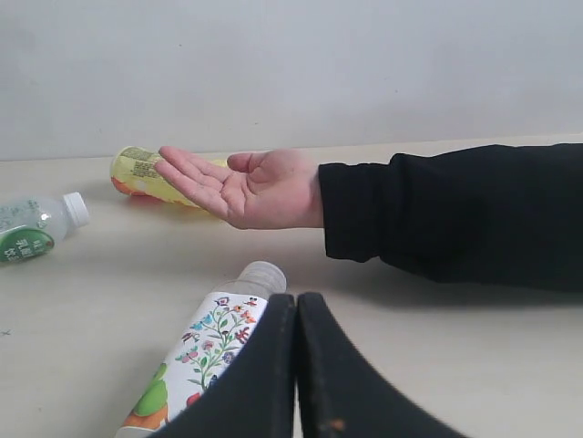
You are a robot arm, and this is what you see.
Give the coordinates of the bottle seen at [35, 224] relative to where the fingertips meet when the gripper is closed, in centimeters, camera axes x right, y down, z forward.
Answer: [-27.0, -1.1, 35.7]
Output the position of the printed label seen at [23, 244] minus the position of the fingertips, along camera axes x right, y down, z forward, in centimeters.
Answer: [-27.7, 0.9, 34.8]
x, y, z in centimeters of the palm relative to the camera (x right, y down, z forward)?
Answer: [-1.8, -0.9, 36.7]
